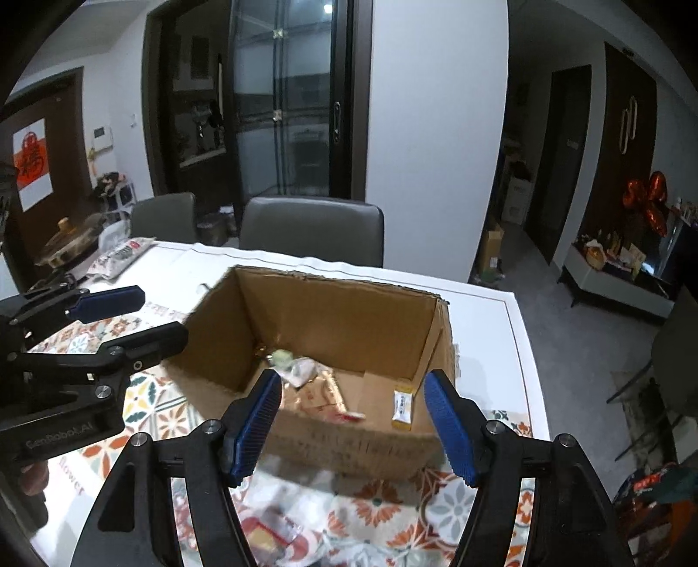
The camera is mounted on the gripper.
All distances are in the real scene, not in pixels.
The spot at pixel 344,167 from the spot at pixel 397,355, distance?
approx. 46.9 inches

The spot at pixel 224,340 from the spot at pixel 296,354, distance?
approx. 4.1 inches

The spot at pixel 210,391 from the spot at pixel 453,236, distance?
approx. 51.1 inches

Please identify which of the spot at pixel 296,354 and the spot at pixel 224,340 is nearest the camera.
the spot at pixel 224,340

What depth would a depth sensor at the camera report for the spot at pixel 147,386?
approx. 12.2 inches

